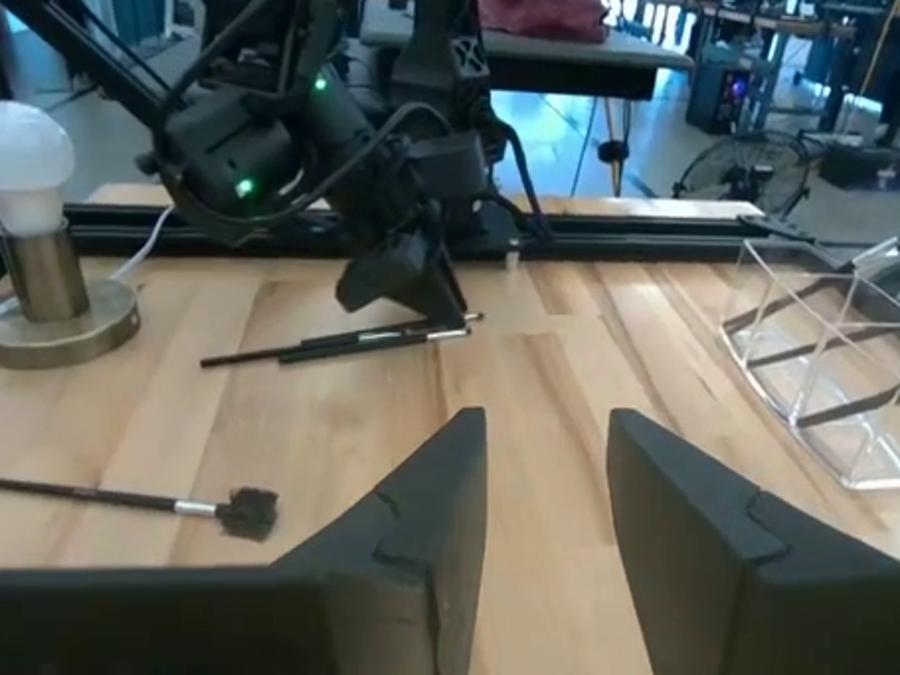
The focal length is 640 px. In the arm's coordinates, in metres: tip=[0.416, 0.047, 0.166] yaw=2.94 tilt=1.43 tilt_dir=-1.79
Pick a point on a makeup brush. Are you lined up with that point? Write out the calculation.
Makeup brush: at (250, 513)
Where the gripper would land if it went straight down: below the image
Gap right in the image ≈ -0.116 m
Gap up in the image ≈ 0.143 m
Image right, in the arm's axes = (cos(yaw), sin(yaw)) = (cos(2.94), sin(2.94)) = (-0.980, 0.200)
Image up, in the arm's axes = (-sin(yaw), cos(yaw)) = (-0.200, -0.980)
Move = gap right × image right + gap up × image up = -0.116 × (-0.980, 0.200) + 0.143 × (-0.200, -0.980) = (0.085, -0.163) m
New position = tip + move = (0.416, 0.047) + (0.085, -0.163) = (0.501, -0.116) m
Length of the move = √(0.085² + (-0.163)²) = 0.184 m
Lined up (within 0.02 m)? 0.184 ≥ 0.02, so no
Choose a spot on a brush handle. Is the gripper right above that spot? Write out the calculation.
Brush handle: at (26, 487)
Where the gripper would land if it went straight down: below the image
Gap right in the image ≈ -0.229 m
Gap up in the image ≈ 0.152 m
Image right, in the arm's axes = (cos(yaw), sin(yaw)) = (cos(2.94), sin(2.94)) = (-0.980, 0.200)
Image up, in the arm's axes = (-sin(yaw), cos(yaw)) = (-0.200, -0.980)
Move = gap right × image right + gap up × image up = -0.229 × (-0.980, 0.200) + 0.152 × (-0.200, -0.980) = (0.194, -0.195) m
New position = tip + move = (0.416, 0.047) + (0.194, -0.195) = (0.610, -0.148) m
Length of the move = √(0.194² + (-0.195)²) = 0.275 m
Lined up (within 0.02 m)? 0.275 ≥ 0.02, so no
